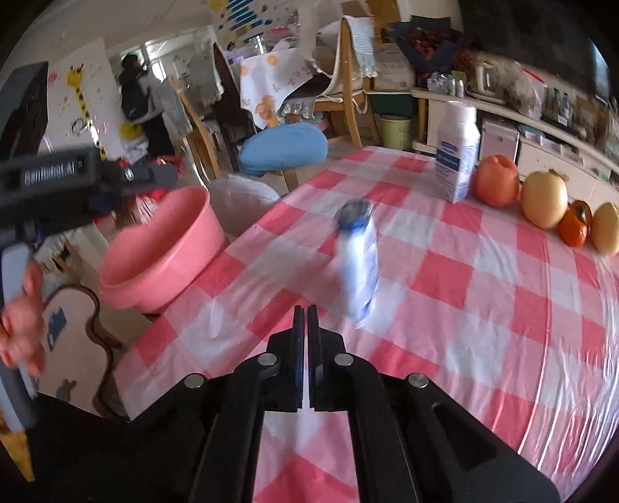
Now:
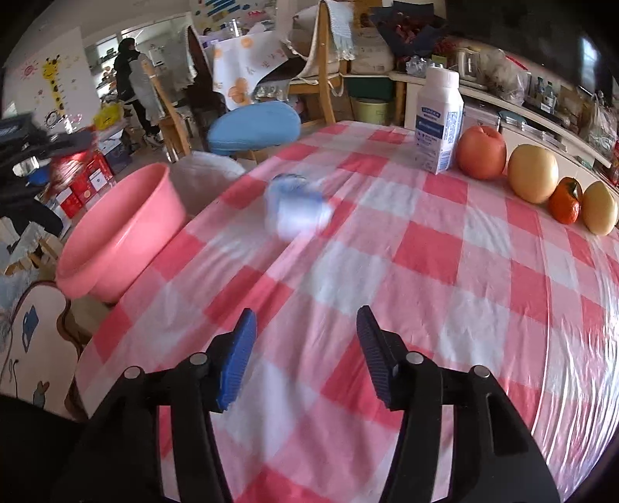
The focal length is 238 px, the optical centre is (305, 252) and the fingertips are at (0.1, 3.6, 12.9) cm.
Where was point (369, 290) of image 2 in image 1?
[389, 312]
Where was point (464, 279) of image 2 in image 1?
[471, 303]
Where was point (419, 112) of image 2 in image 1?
[438, 145]
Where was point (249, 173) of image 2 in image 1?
[283, 200]
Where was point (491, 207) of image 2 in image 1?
[502, 235]
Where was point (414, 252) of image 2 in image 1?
[429, 279]
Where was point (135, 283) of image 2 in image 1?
[179, 298]
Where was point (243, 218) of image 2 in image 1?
[280, 243]
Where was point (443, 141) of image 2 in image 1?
[459, 173]
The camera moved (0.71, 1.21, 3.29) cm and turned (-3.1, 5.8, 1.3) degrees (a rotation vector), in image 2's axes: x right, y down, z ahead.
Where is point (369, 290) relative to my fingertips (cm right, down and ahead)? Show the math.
Same point in image 1: (389, 312)
Lens distortion: small
Without the rotation = (389, 312) rotated by (3.1, -5.8, -1.3) degrees = (363, 295)
Disparity in x = 363 - 369 = -6 px, too small to triangulate
Estimated depth ≈ 16.7 cm
Right of the camera ≈ 4.6 cm
Down from the camera ≈ 2.8 cm
From the fingertips = (right, down, depth) - fingertips = (4.6, 2.8, 16.7) - (0.1, 3.6, 12.9) = (4.5, -0.8, 3.8) cm
Is that point where the fingertips would close? no
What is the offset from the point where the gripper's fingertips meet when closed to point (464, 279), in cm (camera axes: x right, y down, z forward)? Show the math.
Same point in image 1: (471, 303)
Lens distortion: too large to triangulate
Estimated depth ≈ 15.8 cm
Right of the camera ≈ 12.6 cm
Down from the camera ≈ 2.2 cm
From the fingertips = (right, down, depth) - fingertips = (12.6, 2.2, 15.8) - (0.1, 3.6, 12.9) = (12.5, -1.4, 2.9) cm
Is that point where the fingertips would close? no
